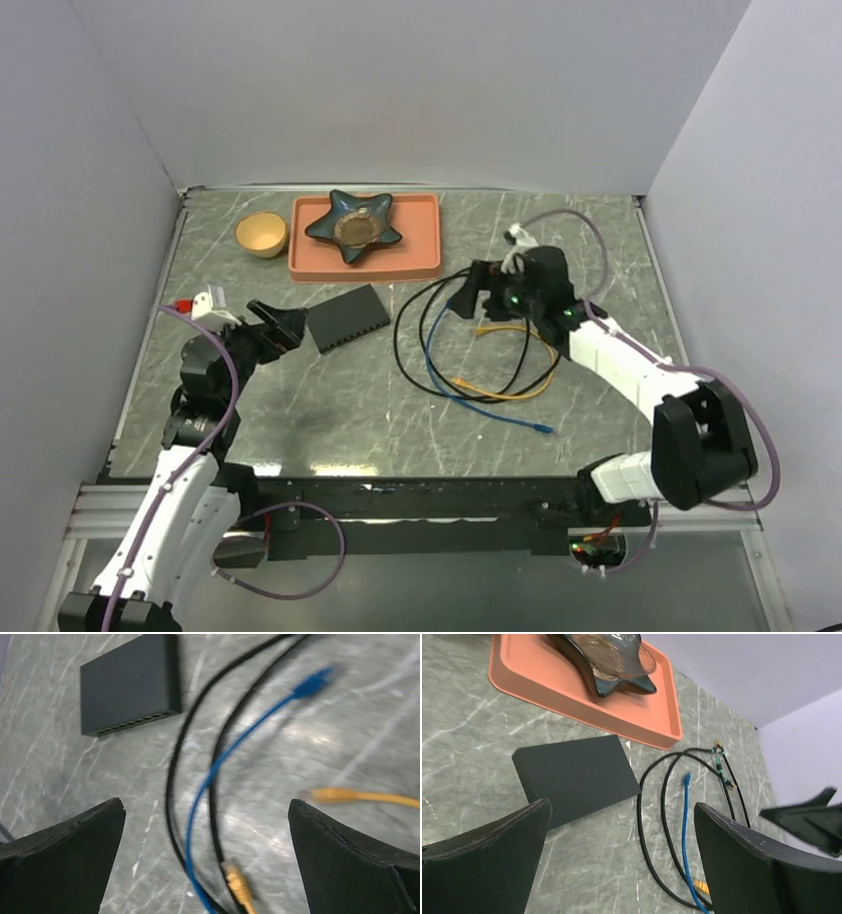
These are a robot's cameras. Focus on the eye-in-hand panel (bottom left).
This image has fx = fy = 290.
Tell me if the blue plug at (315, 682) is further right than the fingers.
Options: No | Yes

Yes

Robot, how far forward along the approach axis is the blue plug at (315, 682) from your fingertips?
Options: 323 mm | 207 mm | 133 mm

133 mm

